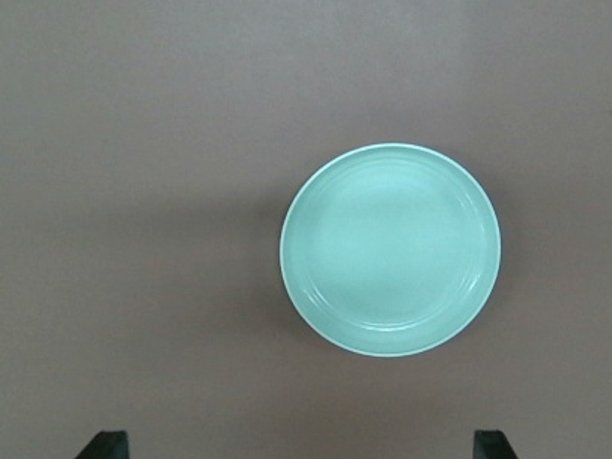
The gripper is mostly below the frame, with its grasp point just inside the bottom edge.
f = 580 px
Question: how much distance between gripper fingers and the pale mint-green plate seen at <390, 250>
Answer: 0.380 metres in a straight line.

